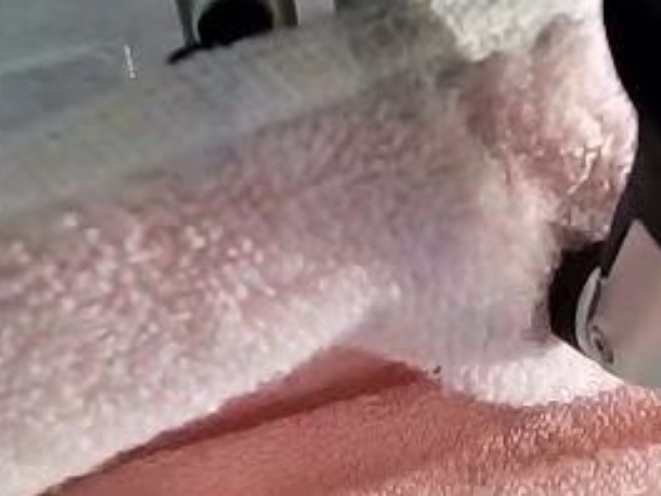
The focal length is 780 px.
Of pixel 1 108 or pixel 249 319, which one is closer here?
pixel 249 319

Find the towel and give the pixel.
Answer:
[181,374]

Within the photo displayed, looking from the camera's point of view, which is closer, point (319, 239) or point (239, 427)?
point (319, 239)

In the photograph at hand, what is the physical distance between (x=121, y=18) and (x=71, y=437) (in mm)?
132

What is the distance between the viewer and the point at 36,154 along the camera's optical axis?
0.136m

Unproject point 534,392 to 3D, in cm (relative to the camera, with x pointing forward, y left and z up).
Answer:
(14.3, -3.8, -2.7)

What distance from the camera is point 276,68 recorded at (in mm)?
122

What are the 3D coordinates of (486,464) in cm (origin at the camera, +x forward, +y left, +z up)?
(15.4, -3.1, -4.4)

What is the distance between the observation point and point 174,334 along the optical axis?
0.137m

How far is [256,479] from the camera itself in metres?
0.166

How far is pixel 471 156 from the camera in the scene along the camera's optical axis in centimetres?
12.1

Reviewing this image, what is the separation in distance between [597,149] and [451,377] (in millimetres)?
50

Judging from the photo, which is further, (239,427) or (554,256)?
(239,427)

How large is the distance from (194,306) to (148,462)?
54mm

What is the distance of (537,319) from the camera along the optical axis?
0.131 m

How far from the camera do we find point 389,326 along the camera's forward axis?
13.6 centimetres

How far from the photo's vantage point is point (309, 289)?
13.3 cm
